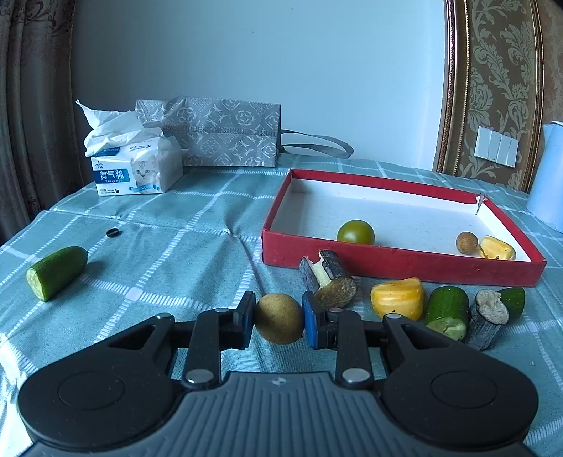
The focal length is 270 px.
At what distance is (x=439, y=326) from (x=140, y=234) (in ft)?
0.98

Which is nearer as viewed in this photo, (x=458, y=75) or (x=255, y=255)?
(x=255, y=255)

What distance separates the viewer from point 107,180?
0.35 metres

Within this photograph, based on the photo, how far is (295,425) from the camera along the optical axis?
44 mm

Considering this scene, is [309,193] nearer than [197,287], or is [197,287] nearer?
[197,287]

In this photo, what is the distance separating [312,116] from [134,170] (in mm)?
525

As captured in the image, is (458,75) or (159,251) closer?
(159,251)

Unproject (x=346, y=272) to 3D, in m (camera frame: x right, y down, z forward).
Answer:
(0.046, 0.031, 0.182)

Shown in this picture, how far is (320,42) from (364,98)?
0.661ft

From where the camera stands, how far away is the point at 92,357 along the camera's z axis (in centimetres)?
5.5

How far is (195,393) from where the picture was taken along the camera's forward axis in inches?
2.09

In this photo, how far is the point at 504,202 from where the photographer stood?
16.80 inches

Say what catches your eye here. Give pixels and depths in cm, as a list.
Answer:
- round brownish-yellow fruit (278,318): 12.1 cm
- red box (399,262): 20.5 cm
- small brown longan (466,242): 24.3 cm
- green round fruit (355,232): 22.4 cm

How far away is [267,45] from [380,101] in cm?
35.2

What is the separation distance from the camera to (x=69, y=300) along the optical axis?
6.71 inches

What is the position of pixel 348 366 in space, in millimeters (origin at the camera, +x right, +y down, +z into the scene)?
(18, 37, 63)

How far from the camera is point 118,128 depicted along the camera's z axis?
13.16 inches

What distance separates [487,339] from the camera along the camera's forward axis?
0.14 m
